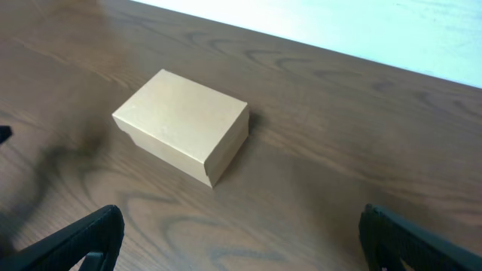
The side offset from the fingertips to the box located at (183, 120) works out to 9.3 centimetres to the left.
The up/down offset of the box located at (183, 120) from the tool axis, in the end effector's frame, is 7.4 centimetres down.
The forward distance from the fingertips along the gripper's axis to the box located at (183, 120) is 30.0 centimetres.
